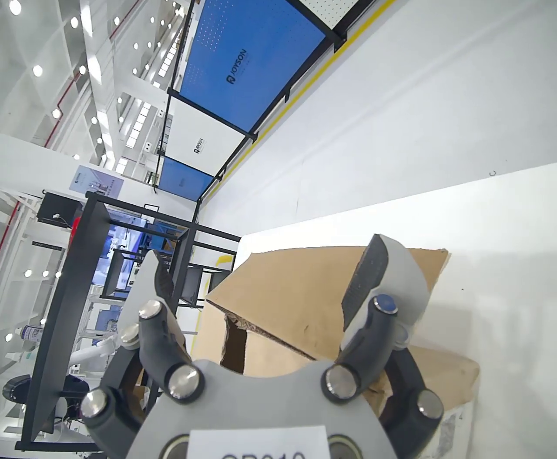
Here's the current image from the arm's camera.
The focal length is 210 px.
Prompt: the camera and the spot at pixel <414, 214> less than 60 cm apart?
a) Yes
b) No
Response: a

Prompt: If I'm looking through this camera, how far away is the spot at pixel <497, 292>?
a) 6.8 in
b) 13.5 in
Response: a

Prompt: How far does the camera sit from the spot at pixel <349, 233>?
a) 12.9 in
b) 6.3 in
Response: a

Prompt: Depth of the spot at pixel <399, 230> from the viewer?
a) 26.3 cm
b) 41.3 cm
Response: a

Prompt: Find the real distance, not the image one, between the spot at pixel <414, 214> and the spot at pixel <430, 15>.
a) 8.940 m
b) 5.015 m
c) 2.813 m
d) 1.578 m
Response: d

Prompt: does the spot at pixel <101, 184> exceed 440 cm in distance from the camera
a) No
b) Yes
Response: a

